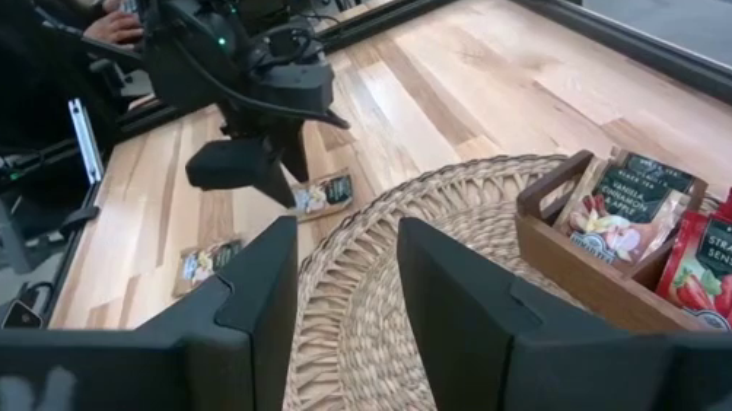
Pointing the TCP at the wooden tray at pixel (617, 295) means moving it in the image down.
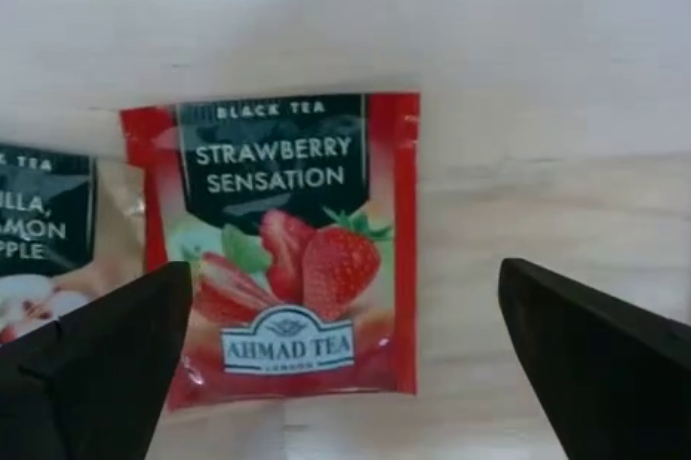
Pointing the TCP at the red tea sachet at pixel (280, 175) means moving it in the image up.
